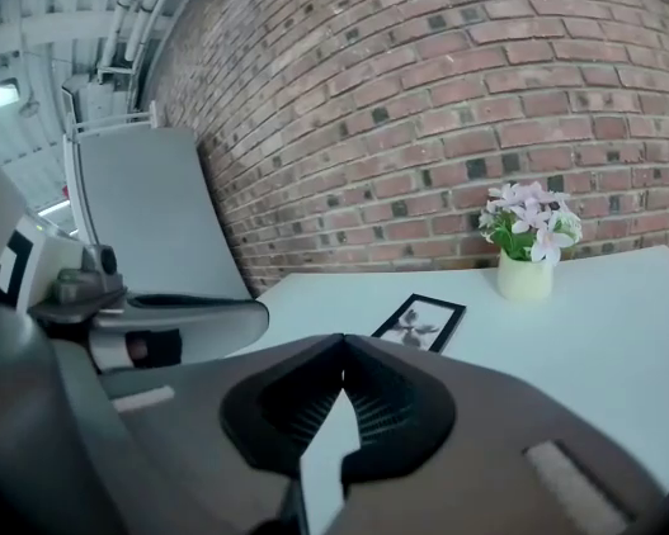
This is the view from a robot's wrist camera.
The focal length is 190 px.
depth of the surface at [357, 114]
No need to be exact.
approx. 37cm
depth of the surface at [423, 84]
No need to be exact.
approx. 27cm
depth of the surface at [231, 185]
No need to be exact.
approx. 72cm
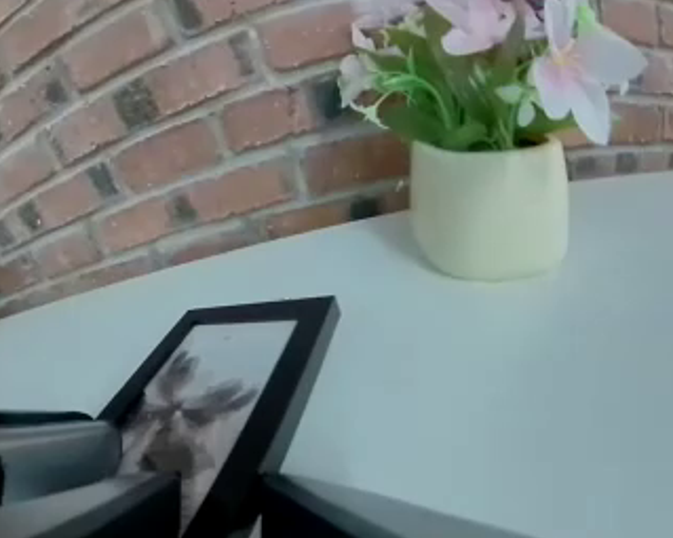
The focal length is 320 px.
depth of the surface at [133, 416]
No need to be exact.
approx. 13cm
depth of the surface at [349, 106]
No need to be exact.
approx. 29cm
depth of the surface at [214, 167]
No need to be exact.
approx. 29cm
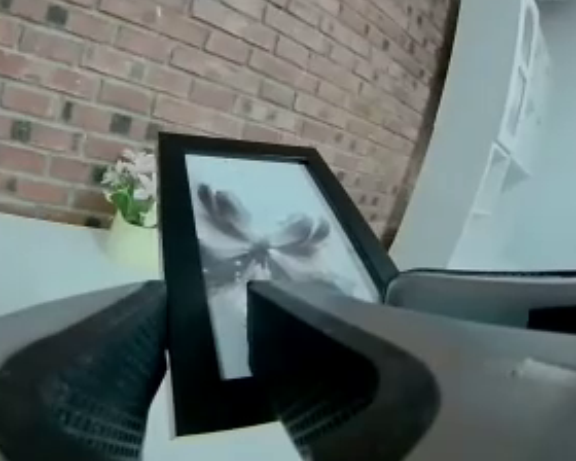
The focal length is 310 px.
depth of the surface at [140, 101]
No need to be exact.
approx. 53cm
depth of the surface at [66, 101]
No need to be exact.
approx. 44cm
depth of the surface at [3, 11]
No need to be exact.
approx. 29cm
